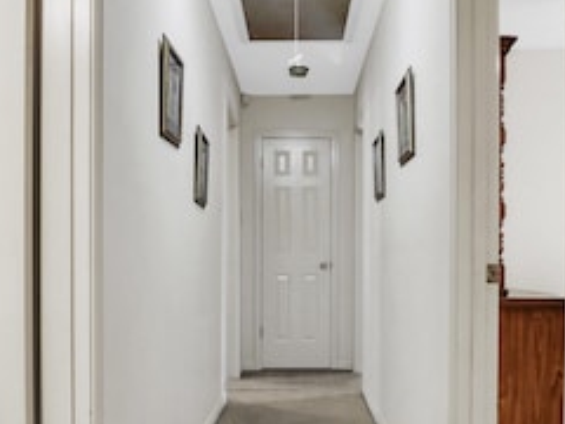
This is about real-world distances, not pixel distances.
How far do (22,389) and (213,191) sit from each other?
8.41 feet

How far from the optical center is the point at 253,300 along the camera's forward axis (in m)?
5.86

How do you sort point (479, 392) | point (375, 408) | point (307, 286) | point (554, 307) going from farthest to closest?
point (307, 286)
point (375, 408)
point (554, 307)
point (479, 392)

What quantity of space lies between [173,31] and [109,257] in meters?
1.34

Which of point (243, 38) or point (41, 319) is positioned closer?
point (41, 319)

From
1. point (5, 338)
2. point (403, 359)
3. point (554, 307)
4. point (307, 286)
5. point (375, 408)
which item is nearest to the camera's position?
point (5, 338)

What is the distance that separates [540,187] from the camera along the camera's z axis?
4375mm

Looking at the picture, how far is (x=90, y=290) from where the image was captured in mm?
1601

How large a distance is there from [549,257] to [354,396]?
1625 millimetres

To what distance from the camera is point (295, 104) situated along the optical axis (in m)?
6.02

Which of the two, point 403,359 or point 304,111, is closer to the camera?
point 403,359

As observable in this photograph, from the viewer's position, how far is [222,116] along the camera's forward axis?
14.8 ft

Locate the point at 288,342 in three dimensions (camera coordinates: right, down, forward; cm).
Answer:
(6, 119, 588)

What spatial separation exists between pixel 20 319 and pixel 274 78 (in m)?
4.13

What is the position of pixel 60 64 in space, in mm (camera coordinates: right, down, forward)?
(-522, -337, 1638)

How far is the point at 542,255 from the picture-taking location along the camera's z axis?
14.2 feet

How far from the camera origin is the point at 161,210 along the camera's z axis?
251 cm

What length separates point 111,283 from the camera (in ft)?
5.77

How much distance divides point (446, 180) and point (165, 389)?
1264 millimetres

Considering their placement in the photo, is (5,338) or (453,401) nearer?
(5,338)

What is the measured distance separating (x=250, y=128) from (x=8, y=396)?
4597 millimetres

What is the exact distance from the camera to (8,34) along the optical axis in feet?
5.34

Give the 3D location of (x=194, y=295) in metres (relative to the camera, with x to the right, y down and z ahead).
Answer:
(-0.42, 0.41, 3.18)
